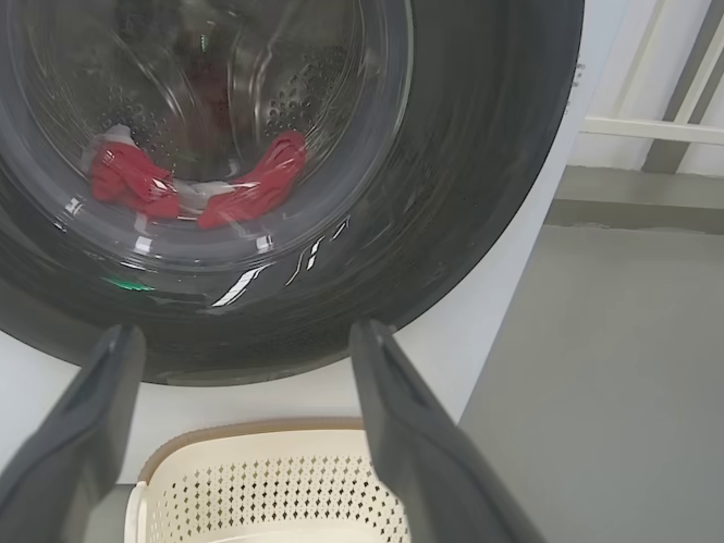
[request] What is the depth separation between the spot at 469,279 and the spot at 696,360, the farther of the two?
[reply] Roughly 19.6 in.
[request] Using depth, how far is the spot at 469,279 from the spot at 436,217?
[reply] Roughly 4.4 in.
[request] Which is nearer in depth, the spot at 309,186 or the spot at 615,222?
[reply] The spot at 309,186.
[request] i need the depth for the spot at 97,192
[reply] Roughly 16.9 in.
